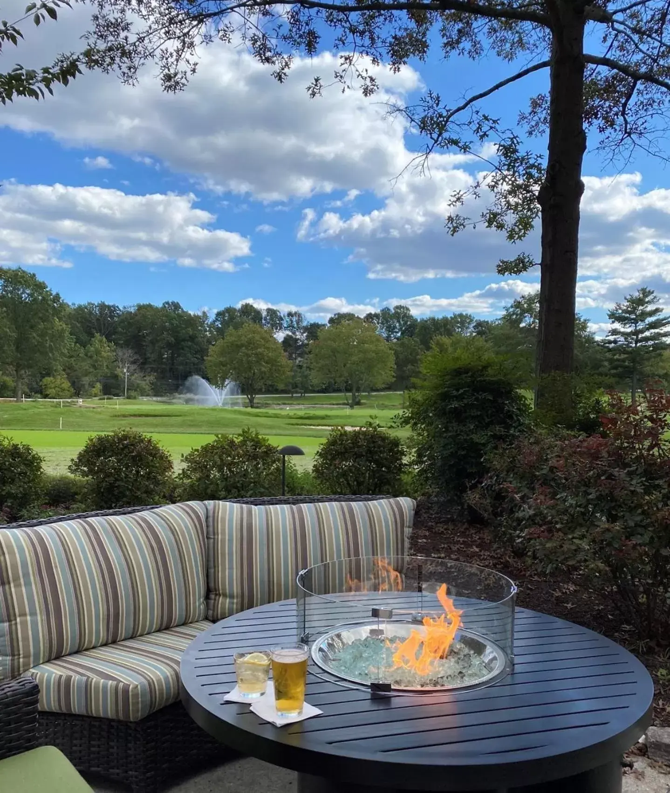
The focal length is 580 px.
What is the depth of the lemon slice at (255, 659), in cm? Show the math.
Opposite edges: (244, 658), (270, 661)
Real size ≈ 6.0 cm
Apparent size = √((270 - 244)² + (661 - 658)²) = 26 px
Distance = focal length · real size / apparent size = 580 · 6.0 / 26 = 133.8 cm
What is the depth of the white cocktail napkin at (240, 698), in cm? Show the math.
Opposite edges: (223, 698), (274, 691)
Real size ≈ 11.4 cm
Apparent size = √((274 - 223)² + (698 - 691)²) = 51 px
Distance = focal length · real size / apparent size = 580 · 11.4 / 51 = 129.6 cm
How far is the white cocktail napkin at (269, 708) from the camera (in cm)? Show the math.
Opposite edges: (267, 683), (321, 714)
Real size ≈ 13.3 cm
Apparent size = √((321 - 267)² + (714 - 683)²) = 62 px
Distance = focal length · real size / apparent size = 580 · 13.3 / 62 = 124.4 cm
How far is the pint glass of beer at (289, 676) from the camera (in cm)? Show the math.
Opposite edges: (291, 646), (291, 717)
Real size ≈ 15.0 cm
Apparent size = 717 - 646 = 71 px
Distance = focal length · real size / apparent size = 580 · 15.0 / 71 = 122.5 cm
